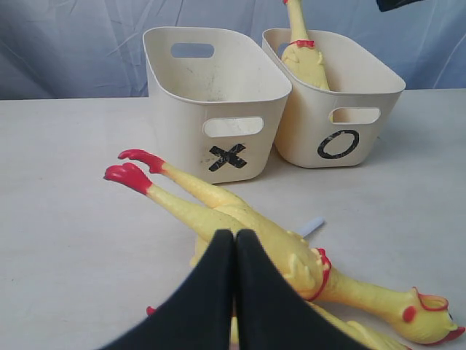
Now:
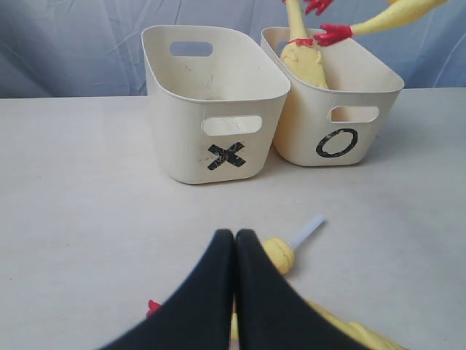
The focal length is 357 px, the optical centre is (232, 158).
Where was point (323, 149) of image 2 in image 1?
[324, 151]
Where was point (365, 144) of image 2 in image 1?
[367, 145]
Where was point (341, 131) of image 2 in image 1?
[343, 132]
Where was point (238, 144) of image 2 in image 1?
[239, 145]
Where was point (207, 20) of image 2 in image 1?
[208, 22]
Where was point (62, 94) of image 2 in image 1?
[64, 95]
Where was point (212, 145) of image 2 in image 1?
[214, 146]
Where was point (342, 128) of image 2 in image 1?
[343, 129]
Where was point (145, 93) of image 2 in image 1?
[147, 94]
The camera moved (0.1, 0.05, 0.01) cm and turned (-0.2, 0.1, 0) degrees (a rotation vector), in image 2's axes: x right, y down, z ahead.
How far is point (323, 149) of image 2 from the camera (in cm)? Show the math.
In image 1: (324, 151)
Lens distortion: small
Without the rotation = (324, 151) rotated by (0.2, -0.1, 0) degrees = (323, 150)
Shift in y = 150 − 149 = 1 px, too small to triangulate
Estimated depth ≈ 55.7 cm
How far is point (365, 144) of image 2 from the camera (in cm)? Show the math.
In image 1: (367, 145)
Lens distortion: small
Without the rotation = (367, 145) rotated by (0.2, -0.1, 0) degrees = (366, 144)
Shift in x = 366 − 365 = 1 px, too small to triangulate
Estimated depth ≈ 57.5 cm
